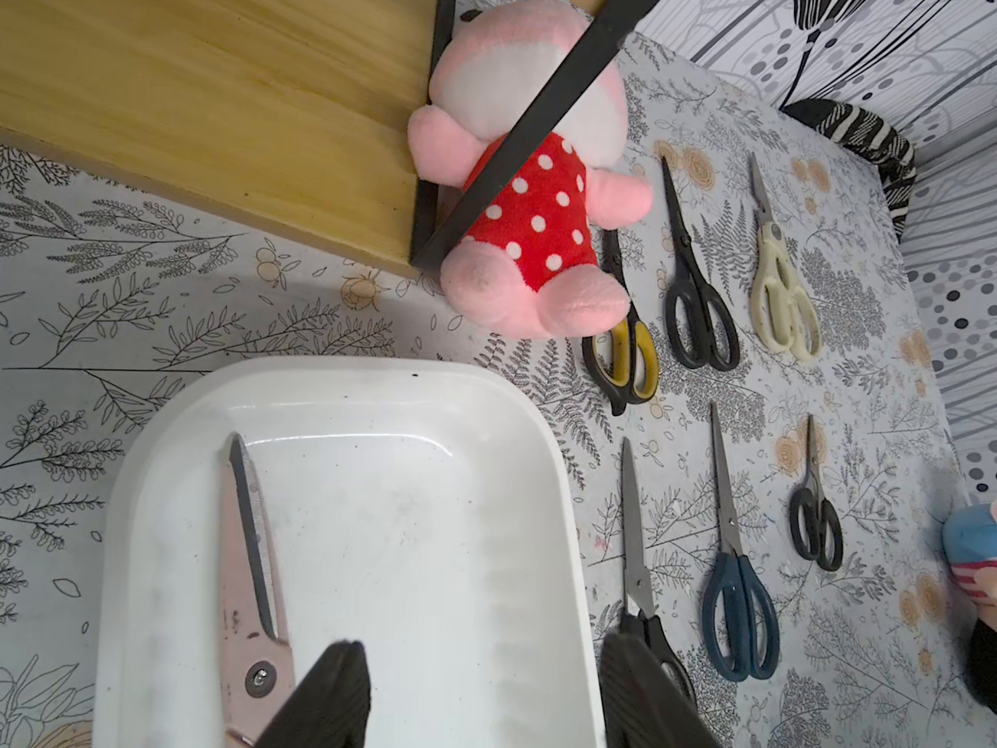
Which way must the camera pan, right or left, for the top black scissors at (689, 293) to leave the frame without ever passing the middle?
left
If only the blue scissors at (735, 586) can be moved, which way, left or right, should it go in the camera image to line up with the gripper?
left
